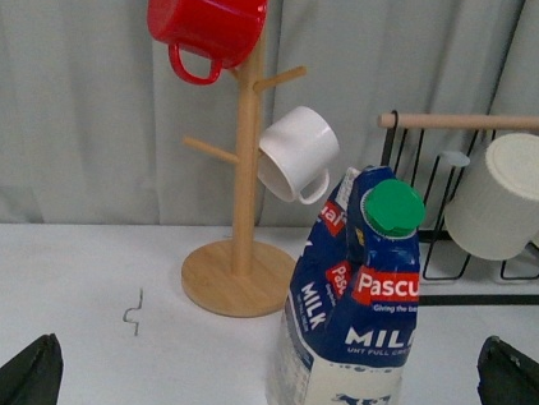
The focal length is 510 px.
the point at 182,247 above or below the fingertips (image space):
above
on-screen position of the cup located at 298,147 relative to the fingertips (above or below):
above
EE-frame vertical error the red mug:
up: 3 centimeters
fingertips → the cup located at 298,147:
39 centimeters
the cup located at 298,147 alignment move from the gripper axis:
right: 7 centimeters, down: 10 centimeters
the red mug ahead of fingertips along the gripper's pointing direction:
32 centimeters
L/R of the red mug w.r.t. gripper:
left
